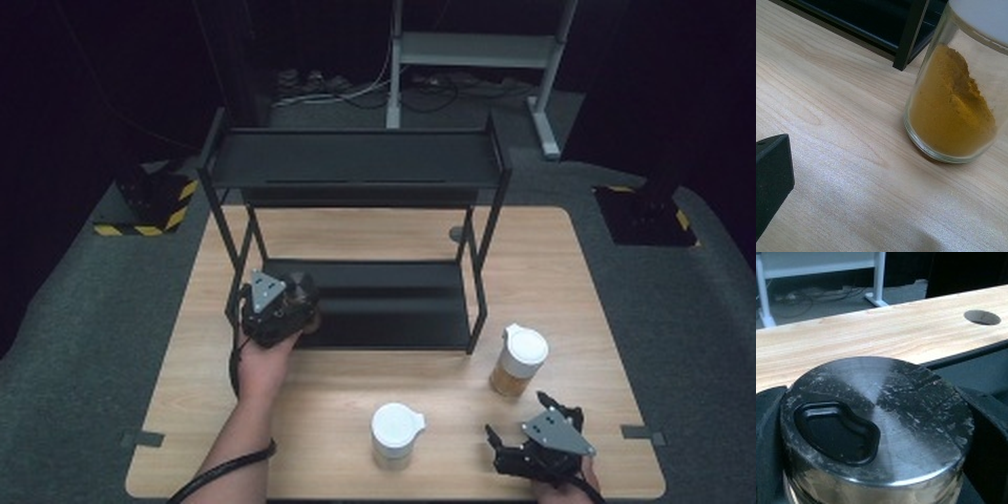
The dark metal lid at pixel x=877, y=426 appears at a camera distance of 77 millimeters.
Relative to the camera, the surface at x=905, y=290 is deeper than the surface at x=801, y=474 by 2268 millimeters.
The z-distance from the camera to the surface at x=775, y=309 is 1942 millimeters.
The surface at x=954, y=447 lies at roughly 75 millimeters from the camera.
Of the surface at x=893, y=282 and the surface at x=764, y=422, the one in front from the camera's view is the surface at x=764, y=422.
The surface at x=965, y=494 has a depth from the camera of 167 millimeters.
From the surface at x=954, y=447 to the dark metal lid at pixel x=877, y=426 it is 20 millimeters.
